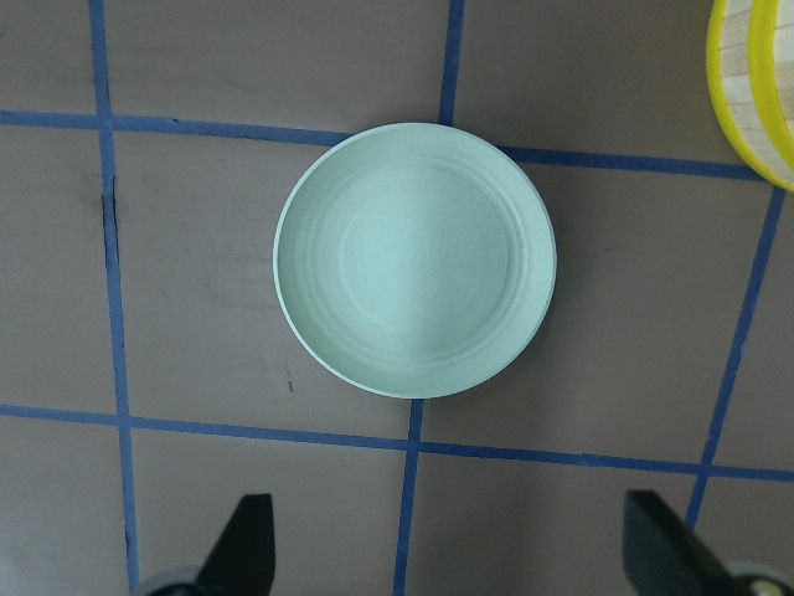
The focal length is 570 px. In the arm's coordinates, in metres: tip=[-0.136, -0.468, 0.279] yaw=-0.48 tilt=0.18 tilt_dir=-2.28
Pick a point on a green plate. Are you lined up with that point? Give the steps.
Green plate: at (414, 258)
Where the gripper would land: (431, 273)
Error right in the picture: about -0.012 m
Error up in the picture: about 0.012 m
Picture right, in the arm's axes = (cos(yaw), sin(yaw)) = (cos(-0.48), sin(-0.48)) = (0.887, -0.462)
Picture up, in the arm's axes = (-sin(yaw), cos(yaw)) = (0.462, 0.887)
Move = error right * picture right + error up * picture up = -0.012 * (0.887, -0.462) + 0.012 * (0.462, 0.887) = (-0.005, 0.016) m
Goal = tip + move = (-0.136, -0.468) + (-0.005, 0.016) = (-0.141, -0.452) m
Length of the move = sqrt((-0.005)^2 + 0.016^2) = 0.017 m
Lined up (within 0.02 m)? 0.017 < 0.02, so yes
